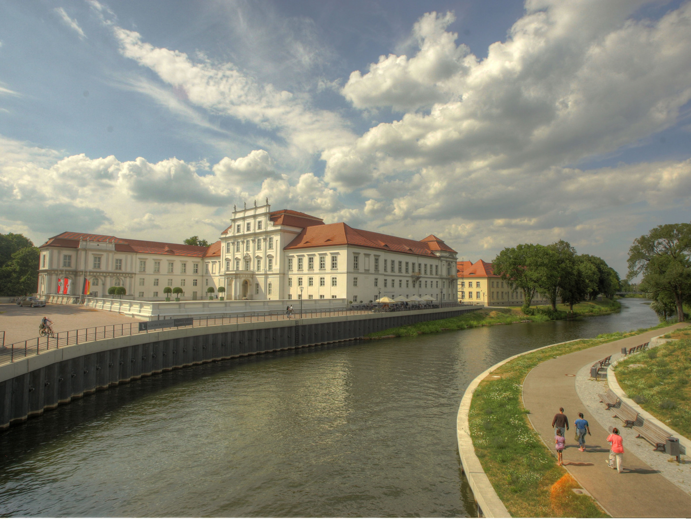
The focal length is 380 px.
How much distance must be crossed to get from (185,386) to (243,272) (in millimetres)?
45249

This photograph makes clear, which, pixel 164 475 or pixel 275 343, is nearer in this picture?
pixel 164 475

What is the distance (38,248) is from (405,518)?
9456cm

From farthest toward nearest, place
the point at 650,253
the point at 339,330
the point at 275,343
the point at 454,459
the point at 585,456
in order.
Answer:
the point at 650,253 > the point at 339,330 > the point at 275,343 > the point at 454,459 > the point at 585,456

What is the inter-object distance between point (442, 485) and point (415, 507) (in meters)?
1.44

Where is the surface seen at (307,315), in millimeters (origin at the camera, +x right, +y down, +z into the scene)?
(-4349, 6452, 44300)

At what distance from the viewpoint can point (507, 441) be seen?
1171 centimetres

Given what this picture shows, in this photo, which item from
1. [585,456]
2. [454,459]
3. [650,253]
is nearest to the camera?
[585,456]

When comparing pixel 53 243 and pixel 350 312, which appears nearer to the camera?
pixel 350 312

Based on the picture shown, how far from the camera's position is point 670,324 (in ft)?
151

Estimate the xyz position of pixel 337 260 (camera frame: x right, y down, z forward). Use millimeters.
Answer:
(-1273, 220, 58939)

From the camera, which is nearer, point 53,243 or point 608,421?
point 608,421

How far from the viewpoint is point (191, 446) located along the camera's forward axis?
14407 mm

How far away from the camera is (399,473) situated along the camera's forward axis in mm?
12108

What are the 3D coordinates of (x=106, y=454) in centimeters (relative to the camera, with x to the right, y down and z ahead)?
(-866, 709, 1400)

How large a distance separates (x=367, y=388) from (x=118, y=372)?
1544 centimetres

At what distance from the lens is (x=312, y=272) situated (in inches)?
2430

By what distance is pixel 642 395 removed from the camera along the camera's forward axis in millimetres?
14573

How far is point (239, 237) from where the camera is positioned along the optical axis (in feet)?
236

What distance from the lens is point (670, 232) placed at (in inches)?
2416

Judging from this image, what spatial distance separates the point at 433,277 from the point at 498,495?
7156cm

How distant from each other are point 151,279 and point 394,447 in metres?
74.2

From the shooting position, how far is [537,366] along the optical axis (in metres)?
23.3
